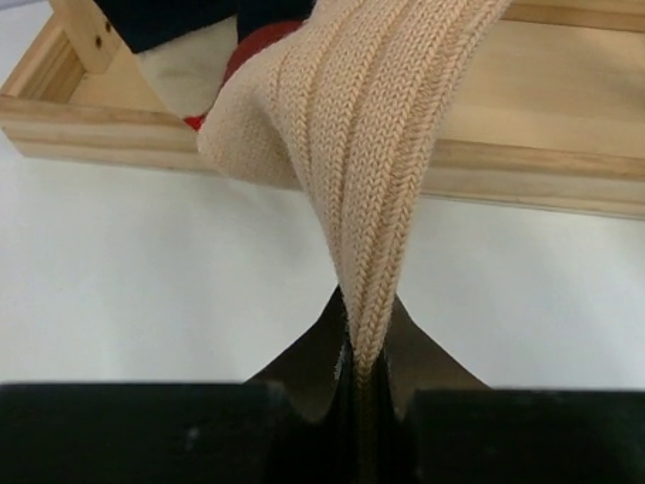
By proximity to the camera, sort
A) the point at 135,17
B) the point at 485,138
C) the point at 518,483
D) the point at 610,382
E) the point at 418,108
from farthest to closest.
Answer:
the point at 485,138, the point at 610,382, the point at 135,17, the point at 418,108, the point at 518,483

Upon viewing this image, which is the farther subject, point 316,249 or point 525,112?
point 525,112

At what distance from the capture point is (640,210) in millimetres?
390

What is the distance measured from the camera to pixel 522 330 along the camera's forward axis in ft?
1.179

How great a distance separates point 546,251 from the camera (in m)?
0.388

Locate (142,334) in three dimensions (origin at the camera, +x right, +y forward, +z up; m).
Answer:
(-0.117, 0.377, -0.060)

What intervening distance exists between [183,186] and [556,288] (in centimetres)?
28.6

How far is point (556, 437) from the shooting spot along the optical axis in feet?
0.105

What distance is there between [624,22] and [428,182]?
0.280 meters

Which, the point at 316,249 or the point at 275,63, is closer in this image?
the point at 275,63

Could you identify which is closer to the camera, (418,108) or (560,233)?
(418,108)

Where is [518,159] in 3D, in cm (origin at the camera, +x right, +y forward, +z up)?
(13.5, 37.1, 5.7)

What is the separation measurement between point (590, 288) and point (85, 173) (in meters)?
0.389

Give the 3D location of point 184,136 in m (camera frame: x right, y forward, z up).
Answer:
(-0.098, 0.408, 0.076)

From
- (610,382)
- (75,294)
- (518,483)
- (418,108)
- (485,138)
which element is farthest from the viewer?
(485,138)

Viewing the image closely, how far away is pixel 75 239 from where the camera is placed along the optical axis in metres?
0.420

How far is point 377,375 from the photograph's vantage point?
9.3 cm

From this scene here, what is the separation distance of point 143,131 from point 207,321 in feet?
0.478

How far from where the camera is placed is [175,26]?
271mm

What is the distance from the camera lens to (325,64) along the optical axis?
0.082m

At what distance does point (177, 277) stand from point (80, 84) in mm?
219

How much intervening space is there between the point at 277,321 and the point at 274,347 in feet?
0.058

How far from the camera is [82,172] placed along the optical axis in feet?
1.486
